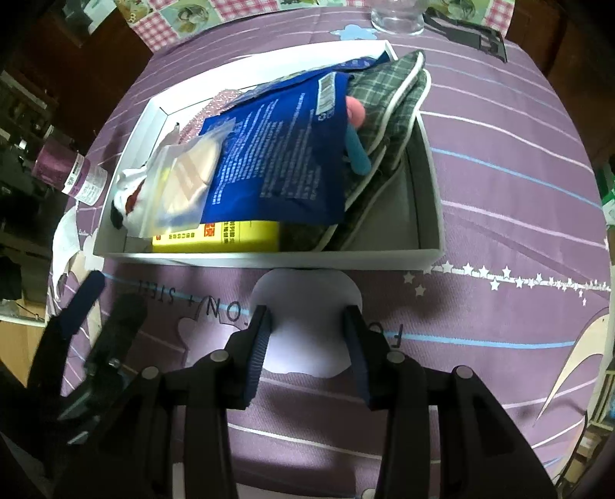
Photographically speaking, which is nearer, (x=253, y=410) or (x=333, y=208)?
(x=333, y=208)

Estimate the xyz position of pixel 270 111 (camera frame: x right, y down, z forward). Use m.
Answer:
(-0.020, -0.082, 0.117)

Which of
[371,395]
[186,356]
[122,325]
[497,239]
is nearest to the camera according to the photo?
[371,395]

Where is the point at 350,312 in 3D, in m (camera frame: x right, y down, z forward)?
(0.022, 0.029, 0.112)

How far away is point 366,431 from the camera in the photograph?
11.1cm

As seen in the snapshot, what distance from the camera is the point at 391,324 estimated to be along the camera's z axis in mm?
125

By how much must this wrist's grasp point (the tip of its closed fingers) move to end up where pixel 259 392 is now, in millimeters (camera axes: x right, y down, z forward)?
(-30, 53, 3)

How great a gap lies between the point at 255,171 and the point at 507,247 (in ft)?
0.531

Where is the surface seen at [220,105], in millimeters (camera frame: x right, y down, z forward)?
(-74, -130, 169)

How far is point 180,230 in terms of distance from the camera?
119 millimetres

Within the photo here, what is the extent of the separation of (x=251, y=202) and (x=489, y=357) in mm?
163

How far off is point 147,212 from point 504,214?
0.822 feet

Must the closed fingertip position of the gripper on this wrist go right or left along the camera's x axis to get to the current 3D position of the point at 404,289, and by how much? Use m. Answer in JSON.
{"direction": "right", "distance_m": 0.057}

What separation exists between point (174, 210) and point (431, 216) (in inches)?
5.49

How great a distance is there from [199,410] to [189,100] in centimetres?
29.1

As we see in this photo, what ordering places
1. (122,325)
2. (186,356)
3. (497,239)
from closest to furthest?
(122,325), (497,239), (186,356)

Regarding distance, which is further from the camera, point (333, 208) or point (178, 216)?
point (178, 216)

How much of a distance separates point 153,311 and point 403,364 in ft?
0.619

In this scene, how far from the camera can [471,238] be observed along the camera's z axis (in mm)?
123

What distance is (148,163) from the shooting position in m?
0.142

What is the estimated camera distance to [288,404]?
12.6 centimetres

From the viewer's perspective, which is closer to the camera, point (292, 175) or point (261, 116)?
point (292, 175)

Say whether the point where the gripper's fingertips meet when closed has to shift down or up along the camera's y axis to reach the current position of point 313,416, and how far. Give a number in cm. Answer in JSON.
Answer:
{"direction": "down", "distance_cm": 6.5}

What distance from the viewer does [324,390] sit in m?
0.124

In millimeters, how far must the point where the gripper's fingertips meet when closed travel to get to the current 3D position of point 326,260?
40

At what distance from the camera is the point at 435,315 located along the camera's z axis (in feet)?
0.391

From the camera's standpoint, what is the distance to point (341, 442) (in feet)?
0.369
